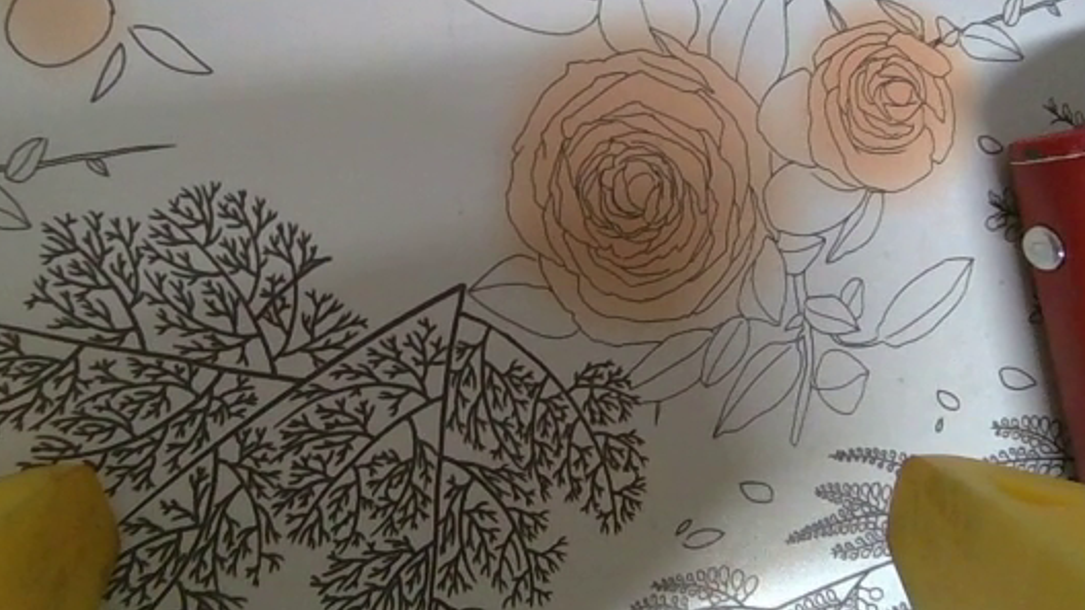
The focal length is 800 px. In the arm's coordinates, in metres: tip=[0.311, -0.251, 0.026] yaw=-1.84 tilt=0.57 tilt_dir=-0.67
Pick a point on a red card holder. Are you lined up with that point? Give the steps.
Red card holder: at (1071, 173)
Where the gripper would land: (475, 472)
Gap right in the picture ~ 0.084 m
Gap up in the picture ~ 0.039 m
Picture right, in the arm's axes = (cos(yaw), sin(yaw)) = (cos(-1.84), sin(-1.84)) = (-0.266, -0.964)
Picture up, in the arm's axes = (-sin(yaw), cos(yaw)) = (0.964, -0.266)
Move = gap right * picture right + gap up * picture up = 0.084 * (-0.266, -0.964) + 0.039 * (0.964, -0.266) = (0.015, -0.091) m
Goal = tip + move = (0.311, -0.251) + (0.015, -0.091) = (0.326, -0.342) m
Distance to move = sqrt(0.015**2 + (-0.091)**2) = 0.092 m
Lined up (within 0.02 m)? 0.092 >= 0.02, so no
